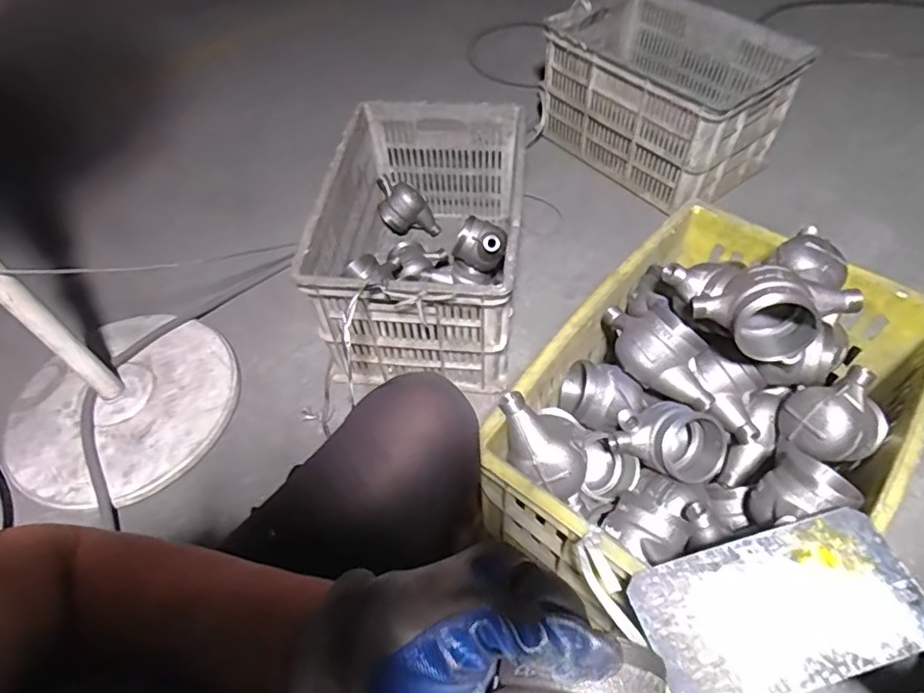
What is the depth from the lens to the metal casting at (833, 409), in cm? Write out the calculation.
Edge pixels: (776, 423), (888, 423)
Actual size across the line of sight ≈ 12.8 cm
Apparent size = 888 - 776 = 112 px
Focal length ≈ 560 px
Distance = focal length × actual size / apparent size = 560 × 12.8 / 112 = 64.0 cm
